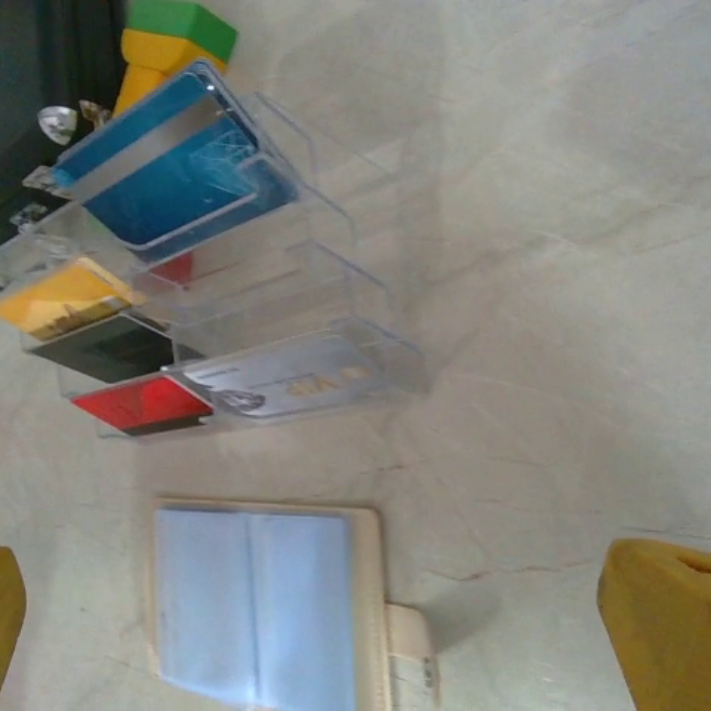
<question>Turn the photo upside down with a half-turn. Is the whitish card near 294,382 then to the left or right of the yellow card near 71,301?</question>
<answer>left</answer>
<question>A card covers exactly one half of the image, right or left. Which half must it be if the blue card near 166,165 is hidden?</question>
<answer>left</answer>
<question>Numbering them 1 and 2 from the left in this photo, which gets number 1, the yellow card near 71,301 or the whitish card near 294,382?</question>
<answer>the yellow card</answer>
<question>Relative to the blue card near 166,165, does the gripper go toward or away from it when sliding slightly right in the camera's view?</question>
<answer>away from</answer>
